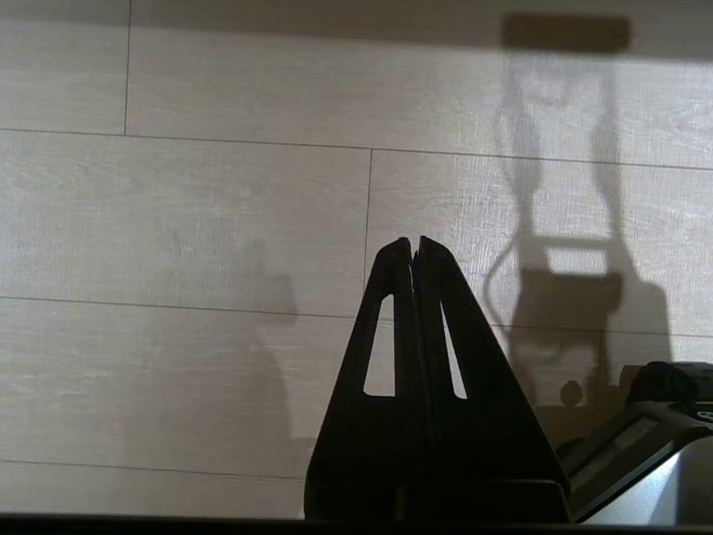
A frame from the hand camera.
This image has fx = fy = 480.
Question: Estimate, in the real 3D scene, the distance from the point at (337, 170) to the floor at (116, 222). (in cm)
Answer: 26.5 centimeters

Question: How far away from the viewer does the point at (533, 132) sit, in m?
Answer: 0.548 meters

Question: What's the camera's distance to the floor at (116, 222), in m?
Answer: 0.572 meters

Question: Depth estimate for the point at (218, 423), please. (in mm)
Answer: 575 millimeters

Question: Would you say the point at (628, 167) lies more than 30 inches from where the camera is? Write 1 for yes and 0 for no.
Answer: 0

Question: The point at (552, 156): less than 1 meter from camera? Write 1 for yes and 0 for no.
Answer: 1

